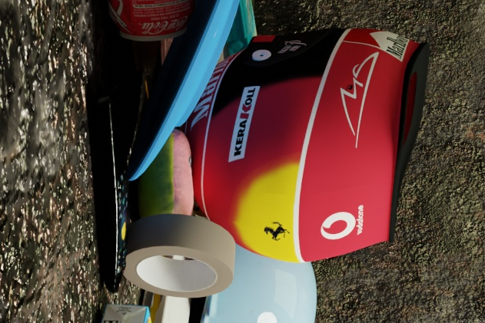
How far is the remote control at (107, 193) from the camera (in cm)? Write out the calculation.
Edges: (102, 95), (116, 290)
Physical size across the view ~ 14.1 cm
Size in pixels = sqrt((116 - 102)**2 + (290 - 95)**2) = 196 px
Focal length ~ 710 px
Distance from the camera = focal length * physical size / size in pixels = 710 * 14.1 / 196 = 51.1 cm
